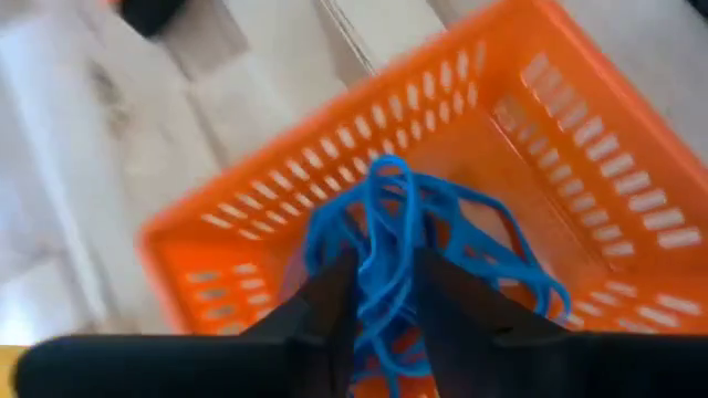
Getting the fingertips onto the orange basket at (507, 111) requires moving 53 millimeters to the right, 40 millimeters up and 57 millimeters forward.
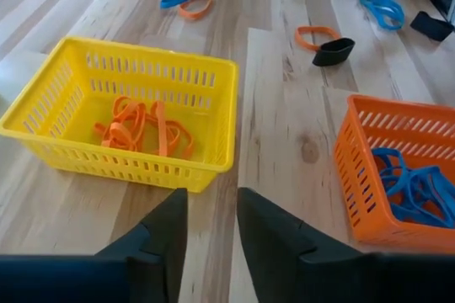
Getting the fingertips onto the yellow basket at (93, 71) requires moving 100 millimeters to the left, 41 millimeters up and 164 millimeters forward.
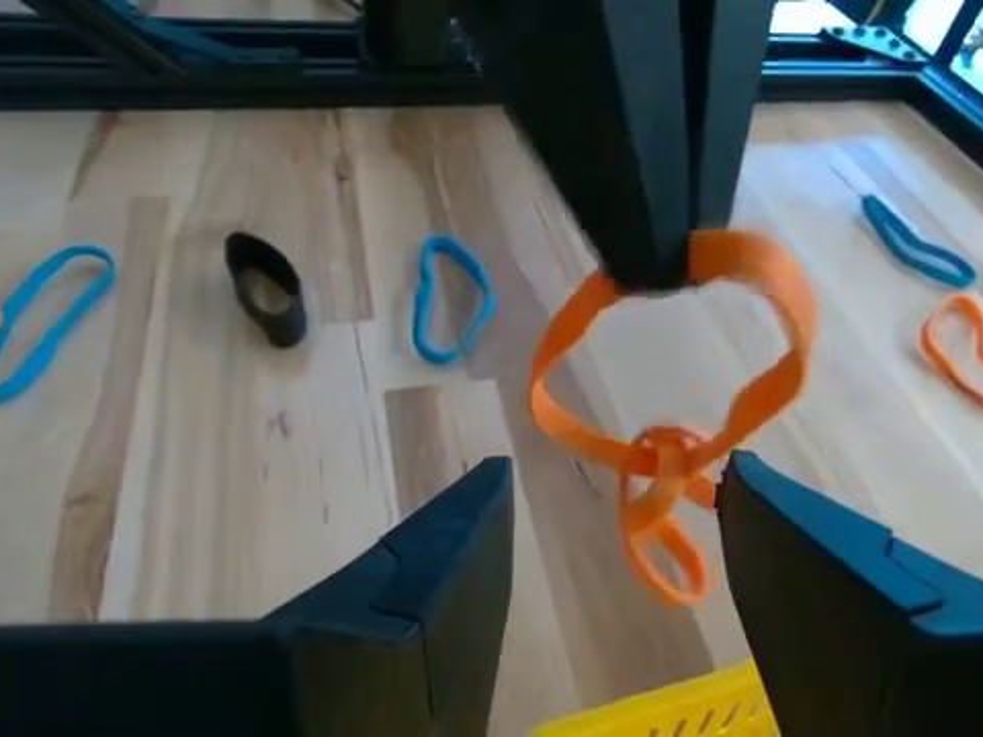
Getting the fingertips onto the yellow basket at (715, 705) requires moving 24 millimeters to the right, 67 millimeters down and 16 millimeters forward.
